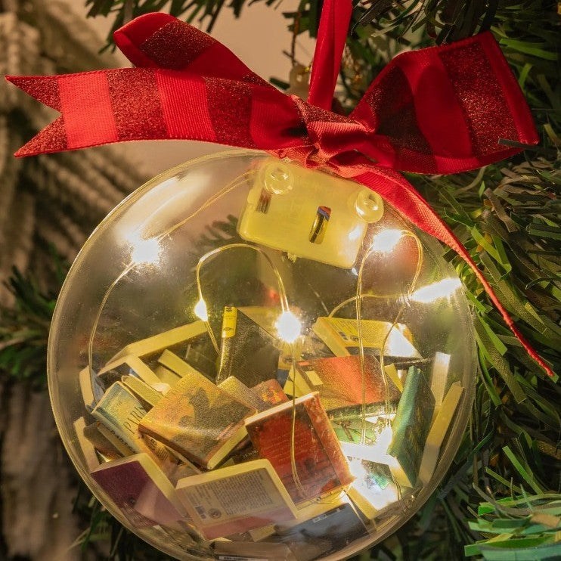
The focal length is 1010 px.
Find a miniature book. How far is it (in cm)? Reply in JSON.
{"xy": [235, 499], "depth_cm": 22.8}
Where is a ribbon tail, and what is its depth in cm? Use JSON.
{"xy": [159, 109], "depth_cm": 23.0}
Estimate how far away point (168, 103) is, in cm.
23.1
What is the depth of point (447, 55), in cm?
24.2
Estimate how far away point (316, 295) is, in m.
0.252
